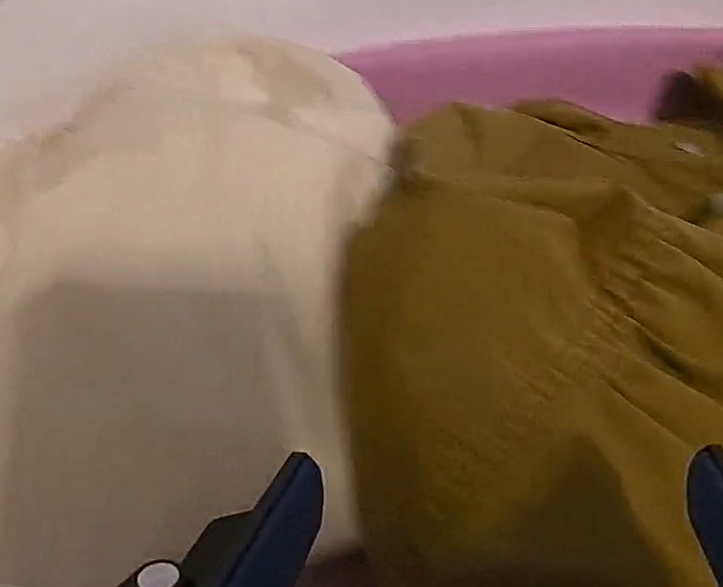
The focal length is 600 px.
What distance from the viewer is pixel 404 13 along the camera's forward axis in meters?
0.308

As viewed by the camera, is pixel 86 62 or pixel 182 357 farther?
pixel 86 62

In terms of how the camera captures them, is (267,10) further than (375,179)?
Yes

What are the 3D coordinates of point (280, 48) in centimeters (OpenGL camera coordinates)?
(-4.5, 12.0, -27.8)

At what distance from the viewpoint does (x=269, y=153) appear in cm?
19.2

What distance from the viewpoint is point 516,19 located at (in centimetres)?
31.7

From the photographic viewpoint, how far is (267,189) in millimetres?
183

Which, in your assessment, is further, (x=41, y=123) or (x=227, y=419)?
(x=41, y=123)

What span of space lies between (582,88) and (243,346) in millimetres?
281

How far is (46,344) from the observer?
0.146 m

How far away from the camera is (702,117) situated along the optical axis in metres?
0.297

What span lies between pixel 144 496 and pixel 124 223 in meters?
0.076

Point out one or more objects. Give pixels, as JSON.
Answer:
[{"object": "olive garment", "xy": [692, 355]}]

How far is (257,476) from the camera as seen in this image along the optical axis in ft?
0.455

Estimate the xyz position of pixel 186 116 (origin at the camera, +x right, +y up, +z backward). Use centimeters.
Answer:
(-6.3, 6.1, -19.6)

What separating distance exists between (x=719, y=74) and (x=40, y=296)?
340 mm

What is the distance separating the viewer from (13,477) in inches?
5.13
